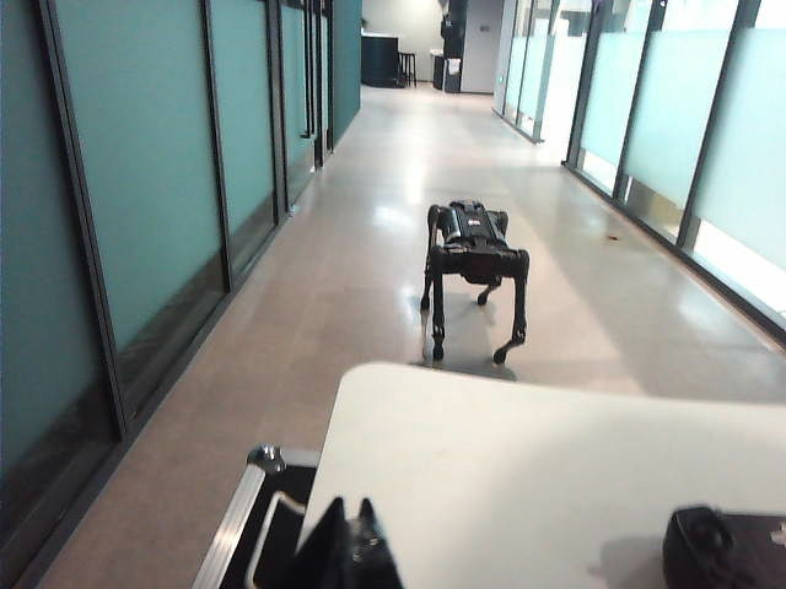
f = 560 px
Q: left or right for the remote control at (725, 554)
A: For the remote control at (725, 554), it's right.
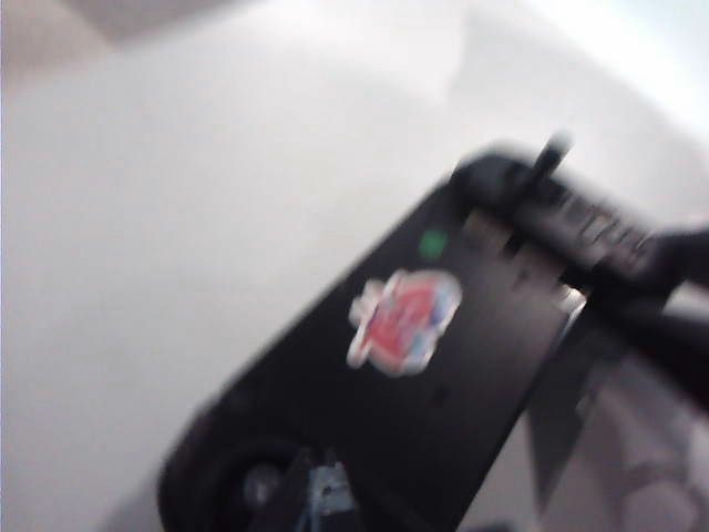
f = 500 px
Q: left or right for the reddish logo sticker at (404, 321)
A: For the reddish logo sticker at (404, 321), it's right.
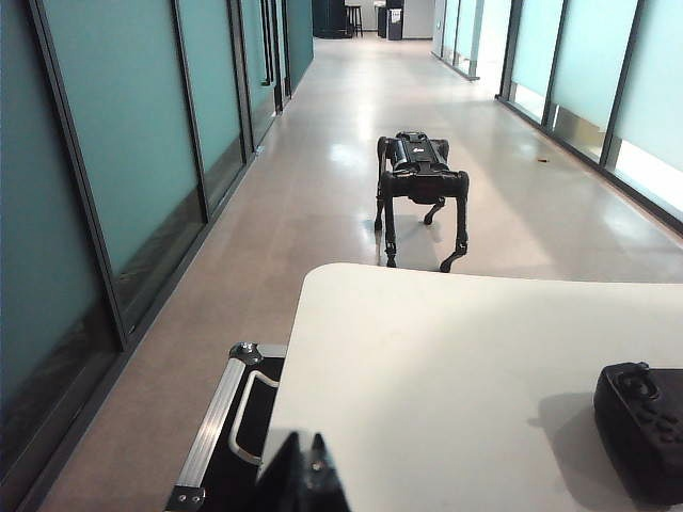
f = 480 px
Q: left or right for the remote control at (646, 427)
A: For the remote control at (646, 427), it's right.
